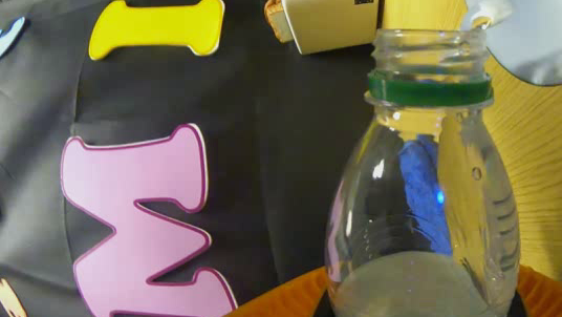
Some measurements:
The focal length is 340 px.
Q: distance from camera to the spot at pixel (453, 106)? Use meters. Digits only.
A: 0.070
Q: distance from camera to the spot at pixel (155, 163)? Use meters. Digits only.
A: 0.543
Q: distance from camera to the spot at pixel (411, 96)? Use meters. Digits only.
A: 0.073
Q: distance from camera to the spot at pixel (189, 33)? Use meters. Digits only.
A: 0.588
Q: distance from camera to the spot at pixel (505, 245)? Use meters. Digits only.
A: 0.074
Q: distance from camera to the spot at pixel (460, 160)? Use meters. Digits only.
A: 0.072
